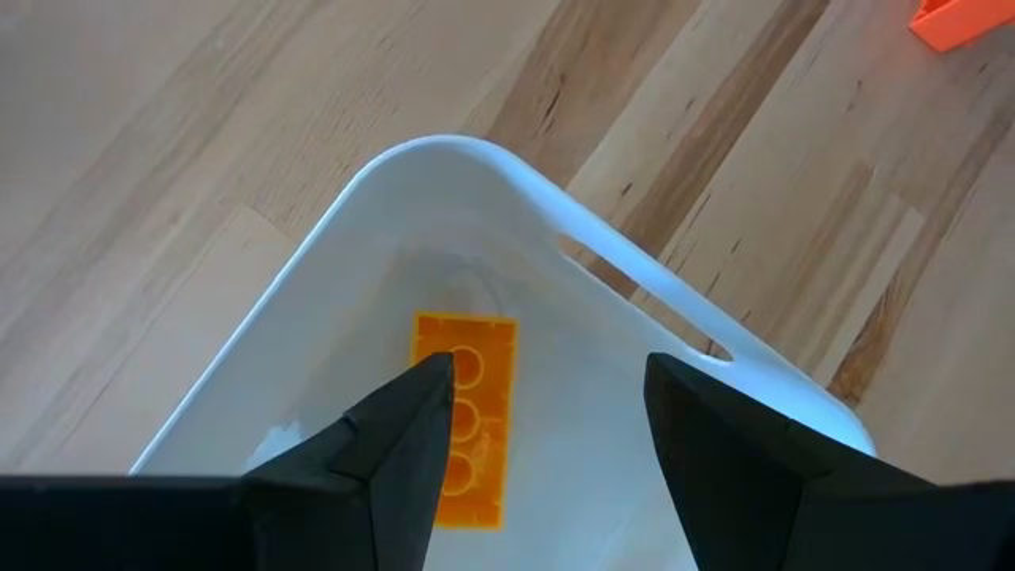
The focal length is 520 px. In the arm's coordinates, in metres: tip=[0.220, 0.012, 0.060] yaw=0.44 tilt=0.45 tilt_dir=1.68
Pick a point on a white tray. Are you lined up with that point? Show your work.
White tray: pixel (441, 227)
Spot straight below the gripper: (508, 359)
Offset right in the image ≈ -0.024 m
Offset up in the image ≈ 0.048 m
Image right, in the arm's axes = (cos(yaw), sin(yaw)) = (cos(0.44), sin(0.44)) = (0.905, 0.426)
Image up, in the arm's axes = (-sin(yaw), cos(yaw)) = (-0.426, 0.905)
Move = offset right · image right + offset up · image up = -0.024 · (0.905, 0.426) + 0.048 · (-0.426, 0.905) = (-0.042, 0.033) m
Goal = tip + move = (0.220, 0.012) + (-0.042, 0.033) = (0.178, 0.045) m
Distance to move = √((-0.042)² + 0.033²) = 0.053 m
Lined up (within 0.02 m)? 0.053 ≥ 0.02, so no
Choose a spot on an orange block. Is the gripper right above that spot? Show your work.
Orange block: pixel (478, 340)
Spot straight below the gripper: (508, 359)
Offset right in the image ≈ -0.013 m
Offset up in the image ≈ 0.008 m
Image right, in the arm's axes = (cos(yaw), sin(yaw)) = (cos(0.44), sin(0.44)) = (0.905, 0.426)
Image up, in the arm's axes = (-sin(yaw), cos(yaw)) = (-0.426, 0.905)
Move = offset right · image right + offset up · image up = -0.013 · (0.905, 0.426) + 0.008 · (-0.426, 0.905) = (-0.015, 0.002) m
Goal = tip + move = (0.220, 0.012) + (-0.015, 0.002) = (0.205, 0.014) m
Distance to move = √((-0.015)² + 0.002²) = 0.015 m
Lined up (within 0.02 m)? 0.015 < 0.02, so yes
